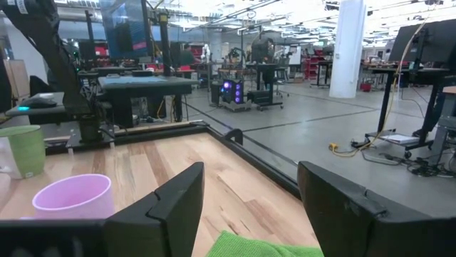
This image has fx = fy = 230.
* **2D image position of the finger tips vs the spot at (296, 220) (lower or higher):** Higher.
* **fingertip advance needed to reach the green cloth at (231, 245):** 0.099 metres.
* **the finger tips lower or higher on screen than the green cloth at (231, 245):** Higher.
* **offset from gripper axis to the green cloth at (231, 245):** 0.007 metres to the left, then 0.155 metres down.
